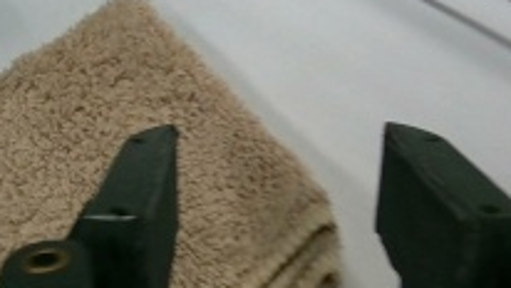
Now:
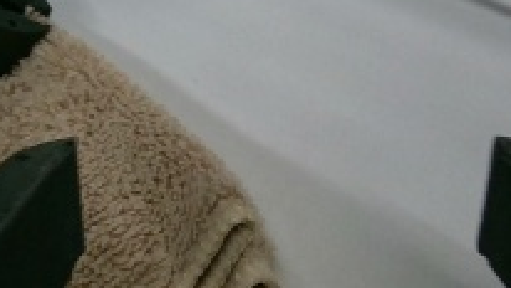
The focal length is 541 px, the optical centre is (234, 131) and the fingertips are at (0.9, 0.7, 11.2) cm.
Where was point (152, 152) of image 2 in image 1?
[250, 154]
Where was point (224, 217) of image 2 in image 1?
[313, 218]
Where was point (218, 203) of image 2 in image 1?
[308, 205]
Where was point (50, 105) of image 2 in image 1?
[153, 99]
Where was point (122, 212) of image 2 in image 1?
[216, 201]
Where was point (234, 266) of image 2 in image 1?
[312, 259]
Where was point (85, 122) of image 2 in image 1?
[185, 119]
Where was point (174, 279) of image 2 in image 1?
[258, 264]
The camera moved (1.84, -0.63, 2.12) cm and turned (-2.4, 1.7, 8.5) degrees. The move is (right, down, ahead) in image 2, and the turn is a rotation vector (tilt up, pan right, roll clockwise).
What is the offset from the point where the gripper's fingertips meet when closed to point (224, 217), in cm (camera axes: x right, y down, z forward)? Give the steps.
Same point in image 1: (313, 218)
Lens distortion: small
Corrected for the turn = (313, 218) rotated by (2.4, -1.7, -8.5) degrees = (307, 183)
Disparity in x = 307 - 224 = 83 px
Pixels from centre = 307 - 234 = 73 px
Depth = (focal length · move right - pixels from centre · move ahead) / disparity = (541 · 1.84 - 73 · 2.12) / 83 = (995.44 - 154.76) / 83 = 840.68 / 83 = 10.1 cm
Right of the camera = (x - centre x) · depth / focal length = (224 - 234) · 10.1 / 541 = -0.2 cm
Down from the camera = (y - centre y) · depth / focal length = (217 - 131) · 10.1 / 541 = 1.6 cm
Offset = (right, down, depth) - fingertips = (-0.2, 1.6, 10.1) - (0.9, 0.7, 11.2) = (-1.1, 0.9, -1.1) cm
Would closing now pinch that exact spot? yes
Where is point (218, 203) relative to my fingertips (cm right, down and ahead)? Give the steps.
Same point in image 1: (308, 205)
Lens distortion: small
Corrected for the turn = (308, 205) rotated by (2.4, -1.7, -8.5) degrees = (300, 171)
Disparity in x = 300 - 218 = 82 px
Pixels from centre = 300 - 234 = 66 px
Depth = (focal length · move right - pixels from centre · move ahead) / disparity = (541 · 1.84 - 66 · 2.12) / 82 = (995.44 - 139.92) / 82 = 855.52 / 82 = 10.4 cm
Right of the camera = (x - centre x) · depth / focal length = (218 - 234) · 10.4 / 541 = -0.3 cm
Down from the camera = (y - centre y) · depth / focal length = (203 - 131) · 10.4 / 541 = 1.4 cm
Offset = (right, down, depth) - fingertips = (-0.3, 1.4, 10.4) - (0.9, 0.7, 11.2) = (-1.2, 0.7, -0.8) cm
Would closing now pinch that exact spot? yes
